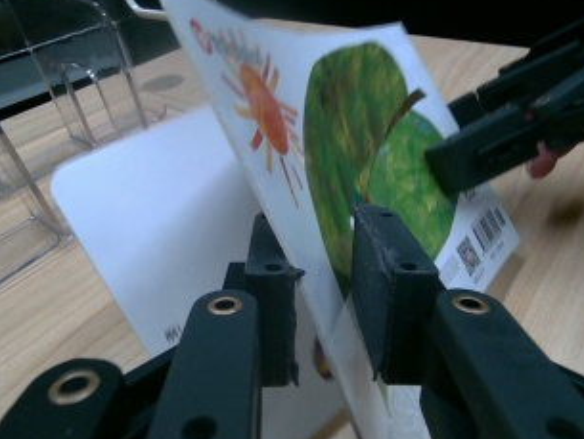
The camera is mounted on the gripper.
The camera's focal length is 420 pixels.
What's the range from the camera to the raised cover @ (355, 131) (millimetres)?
148 millimetres
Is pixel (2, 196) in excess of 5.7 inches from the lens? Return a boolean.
true
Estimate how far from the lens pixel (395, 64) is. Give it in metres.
0.183 metres
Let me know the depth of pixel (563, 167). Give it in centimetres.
28.3 centimetres
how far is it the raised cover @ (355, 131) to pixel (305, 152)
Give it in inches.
1.7 inches
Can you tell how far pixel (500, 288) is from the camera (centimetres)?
21.0 centimetres
